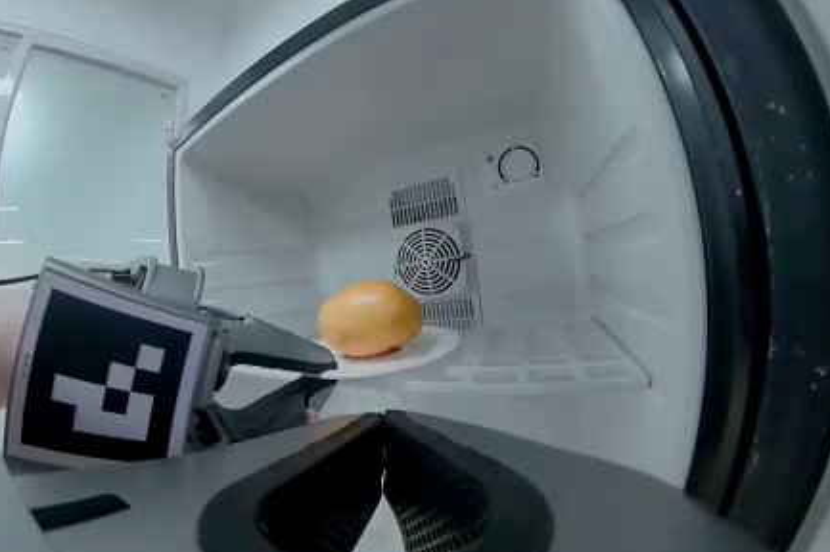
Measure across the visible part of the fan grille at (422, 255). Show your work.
Real size ≈ 8.5 cm
Edges: (405, 238), (451, 284)
Size in pixels = √((451 − 405)² + (284 − 238)²) = 65 px
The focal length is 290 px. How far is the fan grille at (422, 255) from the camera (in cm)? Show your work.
Distance from the camera = focal length × real size / size in pixels = 290 × 8.5 / 65 = 37.9 cm
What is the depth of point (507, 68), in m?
0.194
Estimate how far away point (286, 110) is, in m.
0.225
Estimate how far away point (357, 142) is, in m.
0.301
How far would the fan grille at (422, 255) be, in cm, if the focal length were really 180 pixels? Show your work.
Distance from the camera = focal length × real size / size in pixels = 180 × 8.5 / 65 = 23.5 cm
